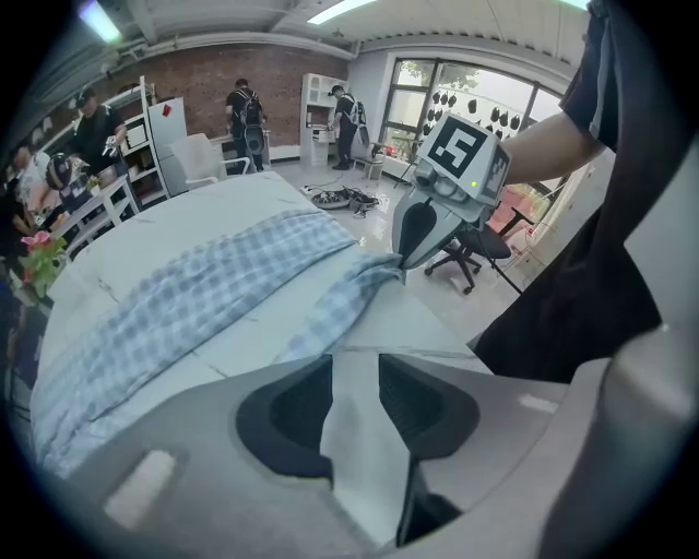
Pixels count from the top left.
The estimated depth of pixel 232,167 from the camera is 231.9 centimeters.
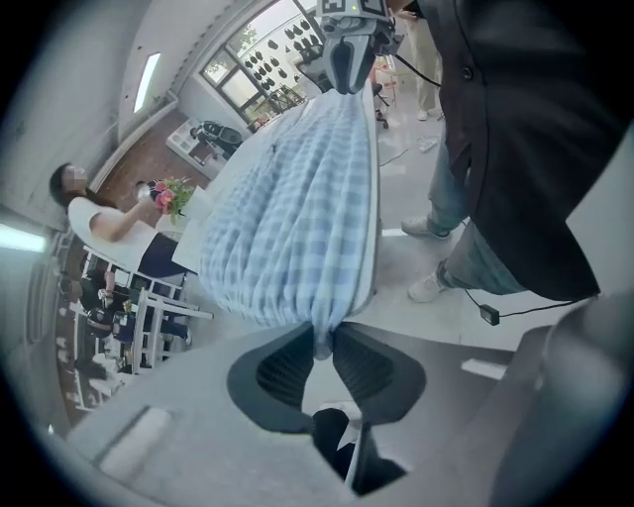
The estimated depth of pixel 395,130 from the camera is 126.6 centimeters.
